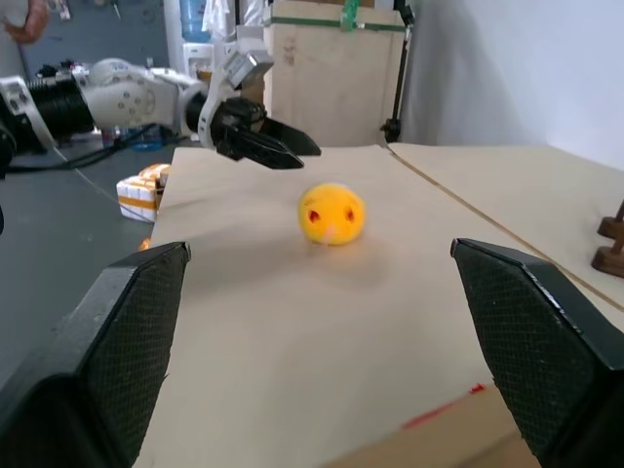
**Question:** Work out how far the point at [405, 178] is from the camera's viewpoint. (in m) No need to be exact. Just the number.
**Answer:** 0.62

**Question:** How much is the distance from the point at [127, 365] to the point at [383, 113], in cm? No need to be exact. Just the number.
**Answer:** 119

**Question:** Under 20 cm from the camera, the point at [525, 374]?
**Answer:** Yes.

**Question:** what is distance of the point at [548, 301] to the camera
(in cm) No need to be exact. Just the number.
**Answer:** 7

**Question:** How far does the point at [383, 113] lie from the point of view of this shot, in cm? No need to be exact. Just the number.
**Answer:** 116

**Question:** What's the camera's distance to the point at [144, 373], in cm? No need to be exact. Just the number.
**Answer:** 7

